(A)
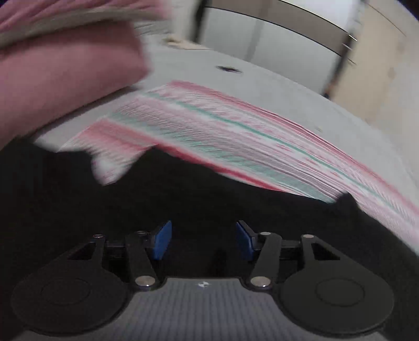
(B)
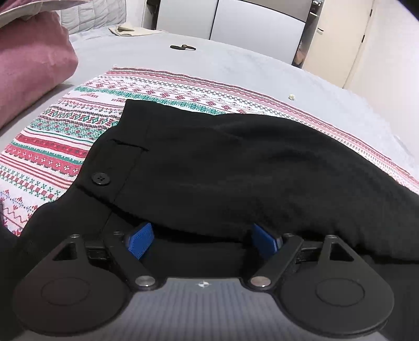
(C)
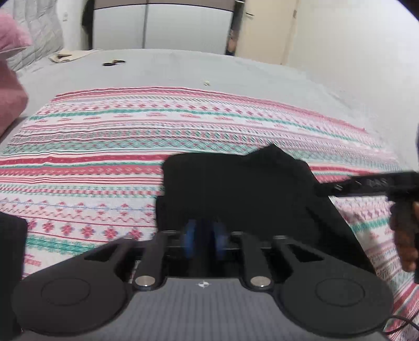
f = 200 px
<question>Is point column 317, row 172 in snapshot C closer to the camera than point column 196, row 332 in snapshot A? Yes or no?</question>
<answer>No.</answer>
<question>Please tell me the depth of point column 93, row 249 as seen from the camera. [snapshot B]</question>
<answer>8 cm.</answer>
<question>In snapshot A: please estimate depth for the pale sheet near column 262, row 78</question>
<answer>78 cm.</answer>
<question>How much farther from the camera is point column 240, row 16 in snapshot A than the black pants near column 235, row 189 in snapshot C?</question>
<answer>119 cm.</answer>
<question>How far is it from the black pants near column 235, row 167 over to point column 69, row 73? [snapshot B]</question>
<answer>35 cm.</answer>
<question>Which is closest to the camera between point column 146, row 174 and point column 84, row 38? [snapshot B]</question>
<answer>Point column 146, row 174.</answer>
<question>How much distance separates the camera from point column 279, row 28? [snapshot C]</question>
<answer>186 cm.</answer>
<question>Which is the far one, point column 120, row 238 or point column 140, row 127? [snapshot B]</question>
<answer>Point column 140, row 127.</answer>
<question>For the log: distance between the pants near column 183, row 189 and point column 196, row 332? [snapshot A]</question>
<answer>16 cm.</answer>
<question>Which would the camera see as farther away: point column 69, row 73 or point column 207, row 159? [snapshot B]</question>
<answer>Point column 69, row 73.</answer>
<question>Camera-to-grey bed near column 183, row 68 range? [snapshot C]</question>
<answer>71 cm.</answer>
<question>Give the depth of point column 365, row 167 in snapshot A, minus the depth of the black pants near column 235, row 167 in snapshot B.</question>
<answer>24 cm.</answer>
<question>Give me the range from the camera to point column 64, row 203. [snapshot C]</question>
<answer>20 cm.</answer>
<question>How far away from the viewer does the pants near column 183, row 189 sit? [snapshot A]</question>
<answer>20 cm.</answer>
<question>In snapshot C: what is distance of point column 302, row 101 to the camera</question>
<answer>65 cm.</answer>
